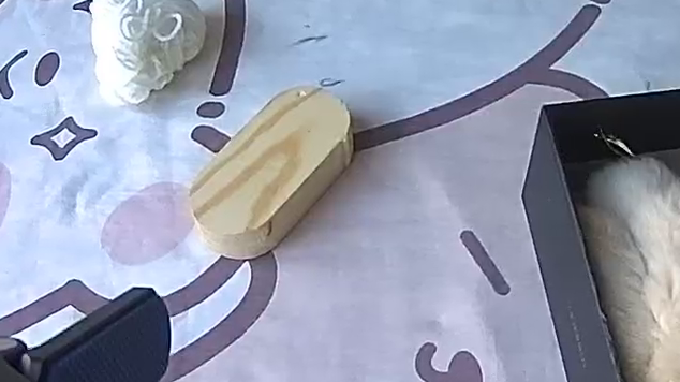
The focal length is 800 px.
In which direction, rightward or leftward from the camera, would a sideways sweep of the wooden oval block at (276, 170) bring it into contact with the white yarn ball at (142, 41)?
leftward

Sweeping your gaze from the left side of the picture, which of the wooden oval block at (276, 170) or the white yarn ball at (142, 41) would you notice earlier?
the white yarn ball

